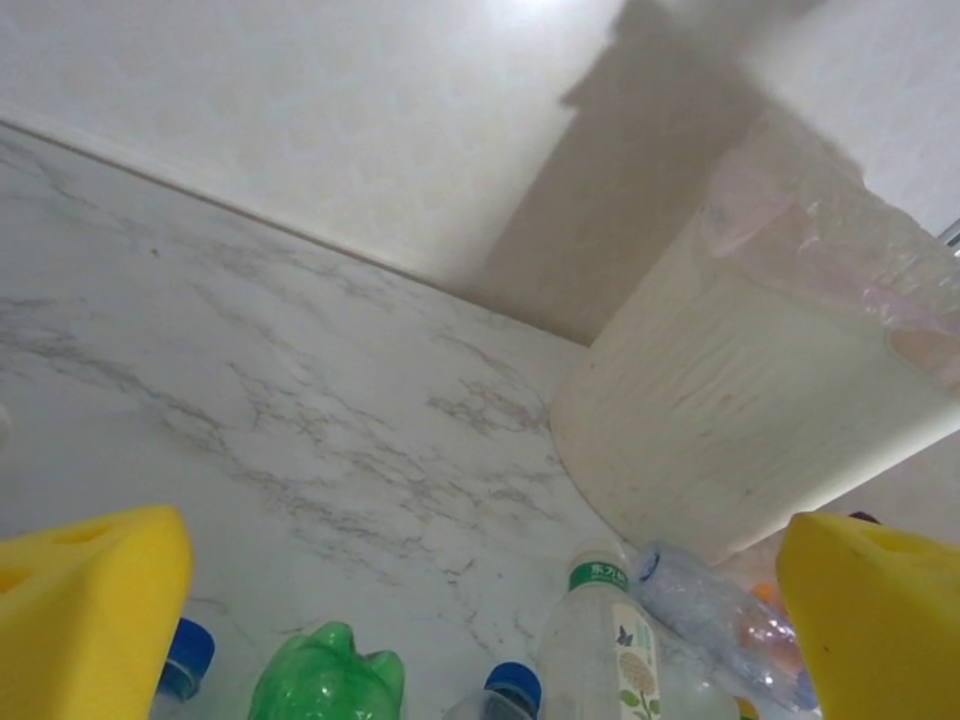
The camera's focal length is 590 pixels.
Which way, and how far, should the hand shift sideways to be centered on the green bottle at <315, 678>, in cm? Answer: The lateral shift required before the jaws line up with the green bottle at <315, 678> is 6.8 centimeters to the left.
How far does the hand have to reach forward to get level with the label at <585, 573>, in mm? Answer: Along the tool axis, the label at <585, 573> sits beyond the tool tip by 198 millimeters.
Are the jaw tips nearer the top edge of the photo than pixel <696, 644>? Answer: Yes.
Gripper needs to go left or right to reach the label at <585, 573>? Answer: To reach the label at <585, 573>, the hand has to go right.
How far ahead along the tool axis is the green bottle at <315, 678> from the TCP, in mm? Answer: Depth-wise, along the approach, the green bottle at <315, 678> lies in front of the fingers by 71 millimeters.
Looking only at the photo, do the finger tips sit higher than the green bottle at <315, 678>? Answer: Yes.
